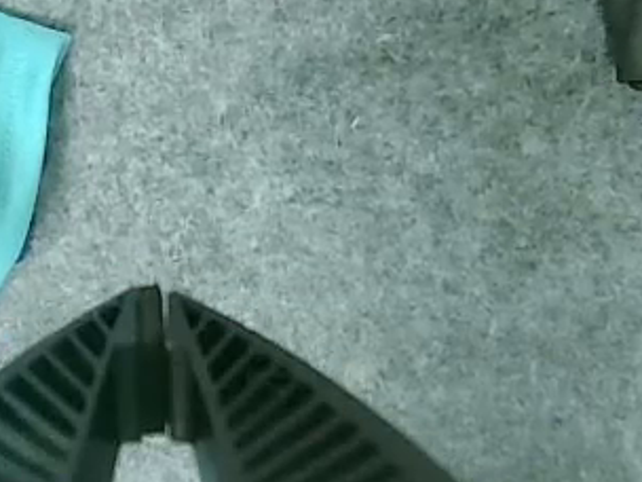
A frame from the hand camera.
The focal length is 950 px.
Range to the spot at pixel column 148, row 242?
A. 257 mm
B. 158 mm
A.
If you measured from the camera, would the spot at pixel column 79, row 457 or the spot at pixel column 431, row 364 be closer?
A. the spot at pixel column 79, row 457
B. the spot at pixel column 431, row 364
A.
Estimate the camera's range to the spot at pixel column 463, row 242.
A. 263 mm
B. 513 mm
A.
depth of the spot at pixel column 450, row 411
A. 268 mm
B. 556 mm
A.
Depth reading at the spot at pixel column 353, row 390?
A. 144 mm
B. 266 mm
B.
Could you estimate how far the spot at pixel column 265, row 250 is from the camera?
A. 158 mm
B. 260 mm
B.
